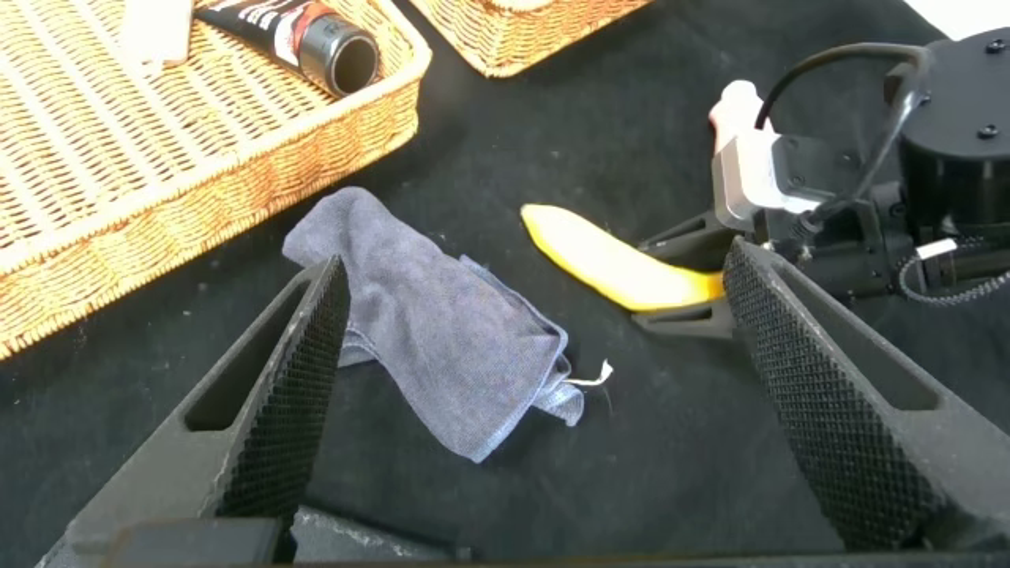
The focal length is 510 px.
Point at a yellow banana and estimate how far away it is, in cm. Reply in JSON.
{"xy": [647, 284], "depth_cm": 33.0}
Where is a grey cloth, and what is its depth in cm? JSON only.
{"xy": [464, 344], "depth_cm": 26.8}
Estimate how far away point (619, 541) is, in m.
0.283
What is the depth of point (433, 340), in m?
0.271
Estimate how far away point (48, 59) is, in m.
0.333
